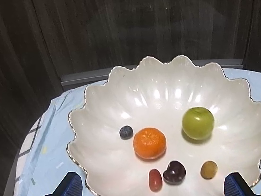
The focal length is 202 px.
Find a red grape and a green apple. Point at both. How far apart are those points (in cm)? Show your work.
Red grape: pixel (154, 180), depth ≈ 24.8 cm
Green apple: pixel (197, 123), depth ≈ 27.8 cm
Difference across the image ≈ 9.4 cm
Depth difference = 27.8 − 24.8 = 3.0 cm
Distance = √(difference across the image² + depth difference²) = √(9.4² + 3.0²) = 9.9 cm
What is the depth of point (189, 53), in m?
0.55
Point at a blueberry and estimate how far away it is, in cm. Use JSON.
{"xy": [126, 132], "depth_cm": 30.9}
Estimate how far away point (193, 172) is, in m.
0.27
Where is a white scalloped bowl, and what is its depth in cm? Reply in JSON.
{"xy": [233, 107], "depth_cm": 31.2}
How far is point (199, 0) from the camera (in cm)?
43.7
